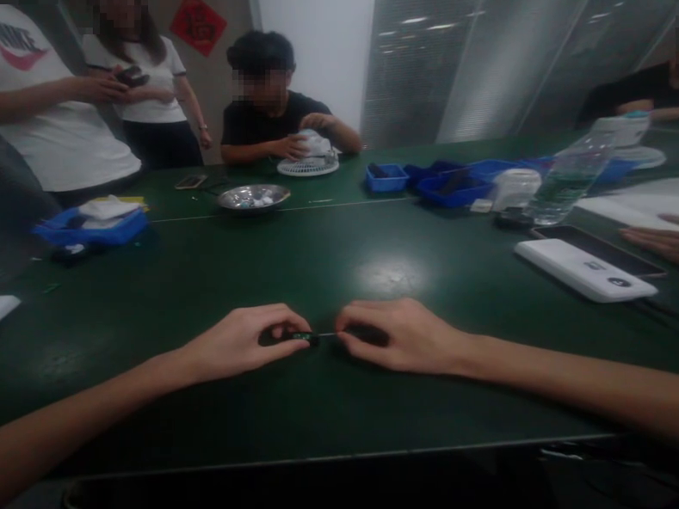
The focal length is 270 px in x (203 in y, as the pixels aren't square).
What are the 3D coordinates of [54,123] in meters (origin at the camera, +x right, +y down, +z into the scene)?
(-0.847, -0.526, 0.642)

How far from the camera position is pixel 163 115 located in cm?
136.8

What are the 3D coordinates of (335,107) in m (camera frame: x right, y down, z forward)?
(-0.068, -2.412, 3.295)

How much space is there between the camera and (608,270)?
44.9 centimetres

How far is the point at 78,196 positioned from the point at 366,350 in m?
1.201

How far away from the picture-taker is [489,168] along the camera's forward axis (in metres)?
0.819

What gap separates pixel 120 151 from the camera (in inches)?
33.54

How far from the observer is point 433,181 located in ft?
2.359

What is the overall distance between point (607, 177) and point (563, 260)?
54.0 cm

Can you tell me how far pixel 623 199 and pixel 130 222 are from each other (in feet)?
3.747

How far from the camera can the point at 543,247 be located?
50.5 centimetres

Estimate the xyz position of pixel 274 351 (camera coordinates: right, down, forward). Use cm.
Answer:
(-7.1, 13.9, 28.3)

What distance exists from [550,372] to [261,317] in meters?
0.269

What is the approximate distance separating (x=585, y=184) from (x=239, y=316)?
67.1 centimetres

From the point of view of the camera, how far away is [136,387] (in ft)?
0.704

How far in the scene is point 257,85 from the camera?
0.984 m

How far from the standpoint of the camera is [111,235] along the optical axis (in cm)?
52.6

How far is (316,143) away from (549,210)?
2.180ft
